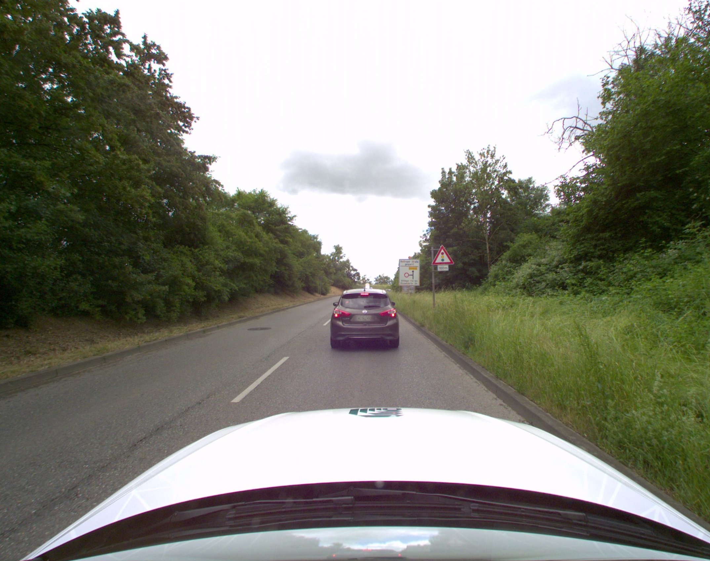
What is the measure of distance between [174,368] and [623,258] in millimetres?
17496

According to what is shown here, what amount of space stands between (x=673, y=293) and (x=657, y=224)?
736 centimetres

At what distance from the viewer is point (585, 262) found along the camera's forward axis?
13.7 metres

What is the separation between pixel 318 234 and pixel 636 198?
110ft

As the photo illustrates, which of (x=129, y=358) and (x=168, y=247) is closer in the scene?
(x=129, y=358)

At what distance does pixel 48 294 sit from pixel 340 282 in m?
65.6

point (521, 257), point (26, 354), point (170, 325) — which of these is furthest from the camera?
point (521, 257)

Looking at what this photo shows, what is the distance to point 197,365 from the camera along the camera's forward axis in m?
6.52

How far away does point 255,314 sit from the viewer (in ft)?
53.9

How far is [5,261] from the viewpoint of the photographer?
6.37 m

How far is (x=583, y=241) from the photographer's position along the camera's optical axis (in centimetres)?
1450

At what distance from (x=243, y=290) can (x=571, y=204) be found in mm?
18105

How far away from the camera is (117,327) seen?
9.92 metres

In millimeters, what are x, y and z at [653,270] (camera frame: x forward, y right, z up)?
(10075, 9841, 323)

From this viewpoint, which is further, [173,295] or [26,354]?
[173,295]

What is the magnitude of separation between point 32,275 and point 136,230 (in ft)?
12.8

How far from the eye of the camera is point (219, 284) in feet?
47.4

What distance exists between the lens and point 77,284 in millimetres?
8564

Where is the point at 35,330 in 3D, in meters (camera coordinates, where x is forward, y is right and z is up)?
(7.88, -7.44, -1.15)

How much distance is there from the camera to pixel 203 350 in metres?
8.23

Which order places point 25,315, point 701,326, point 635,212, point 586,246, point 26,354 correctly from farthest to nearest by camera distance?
point 586,246
point 635,212
point 25,315
point 26,354
point 701,326

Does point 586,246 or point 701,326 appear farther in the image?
point 586,246

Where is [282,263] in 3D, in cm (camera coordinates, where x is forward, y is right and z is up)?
(2957, -650, 151)
